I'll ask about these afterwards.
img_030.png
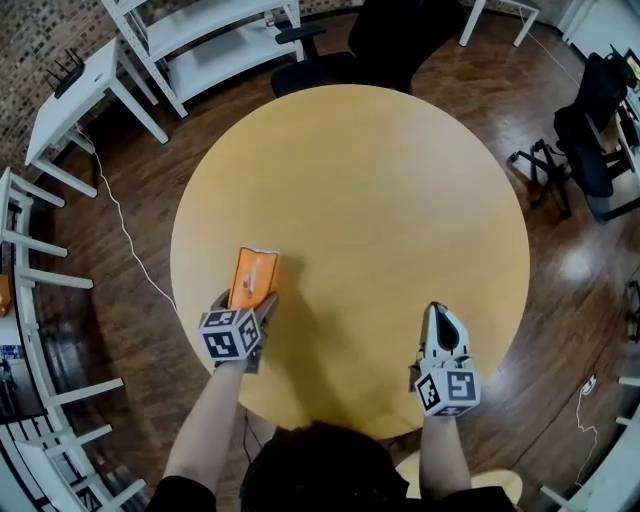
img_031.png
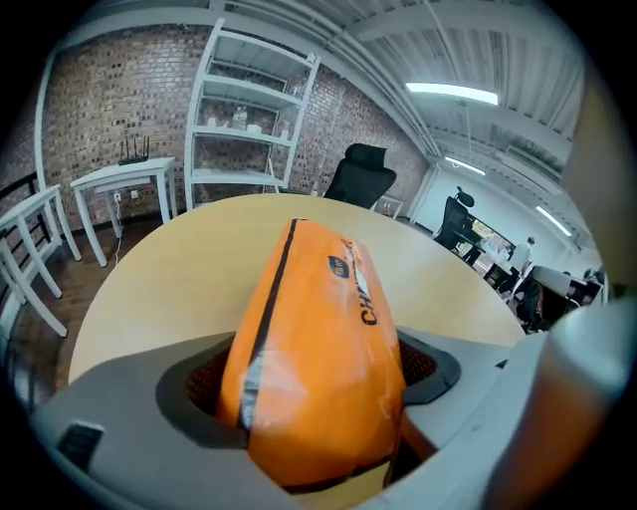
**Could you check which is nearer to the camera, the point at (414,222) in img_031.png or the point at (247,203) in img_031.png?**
point at (247,203) in img_031.png

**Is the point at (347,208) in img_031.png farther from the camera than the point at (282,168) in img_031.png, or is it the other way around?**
point at (282,168) in img_031.png

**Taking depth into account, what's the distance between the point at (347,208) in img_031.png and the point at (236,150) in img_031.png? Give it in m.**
1.69

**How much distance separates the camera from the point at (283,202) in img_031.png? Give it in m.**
0.44

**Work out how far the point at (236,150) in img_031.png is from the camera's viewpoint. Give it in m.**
1.42

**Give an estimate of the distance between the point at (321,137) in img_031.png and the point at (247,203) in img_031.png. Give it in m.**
2.22

